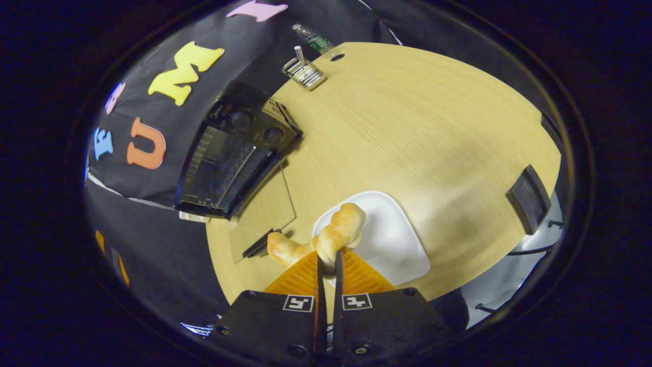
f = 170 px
The white plate at (392, 244) — depth? I need it in mm.
167 mm
How much distance separates the camera from the surface at (283, 90)? I need it in mm.
475 mm
Quick one: depth of the surface at (408, 109)? I need it in mm.
197 mm
The surface at (343, 109) vs the surface at (196, 133), which is nearer the lens?
the surface at (196, 133)
